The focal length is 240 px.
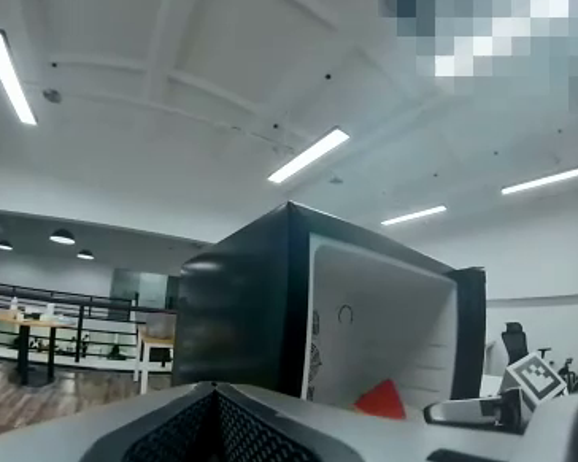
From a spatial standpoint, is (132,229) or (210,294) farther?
(132,229)

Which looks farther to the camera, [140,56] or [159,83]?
[159,83]

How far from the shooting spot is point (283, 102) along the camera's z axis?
3.06 meters

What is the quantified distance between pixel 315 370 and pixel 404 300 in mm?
228

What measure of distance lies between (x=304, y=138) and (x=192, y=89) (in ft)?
5.69

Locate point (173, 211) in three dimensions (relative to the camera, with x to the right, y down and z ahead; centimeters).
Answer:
(-171.9, -33.4, 337.5)

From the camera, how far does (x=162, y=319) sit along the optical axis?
197.8cm

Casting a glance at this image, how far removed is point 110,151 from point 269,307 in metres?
3.99

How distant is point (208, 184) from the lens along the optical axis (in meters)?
3.86

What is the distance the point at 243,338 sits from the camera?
8.00 inches

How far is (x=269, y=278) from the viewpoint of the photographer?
19.5 centimetres

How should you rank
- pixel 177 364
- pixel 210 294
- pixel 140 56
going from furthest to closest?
1. pixel 140 56
2. pixel 177 364
3. pixel 210 294

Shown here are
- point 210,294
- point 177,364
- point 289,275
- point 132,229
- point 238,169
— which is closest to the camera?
point 289,275

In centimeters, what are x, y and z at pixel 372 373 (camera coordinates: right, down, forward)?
(19.8, 29.9, 48.3)

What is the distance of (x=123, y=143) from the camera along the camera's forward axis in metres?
3.06

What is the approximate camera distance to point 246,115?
3242 millimetres

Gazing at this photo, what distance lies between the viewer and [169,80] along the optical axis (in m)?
2.52

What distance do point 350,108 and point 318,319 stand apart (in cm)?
330.7

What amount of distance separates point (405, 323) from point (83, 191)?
12.434 ft

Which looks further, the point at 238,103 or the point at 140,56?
the point at 238,103

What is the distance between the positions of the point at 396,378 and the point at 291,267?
1.423 ft

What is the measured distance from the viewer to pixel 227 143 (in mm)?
3685

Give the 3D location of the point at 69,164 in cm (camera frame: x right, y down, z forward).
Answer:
(-302.5, -112.2, 248.8)
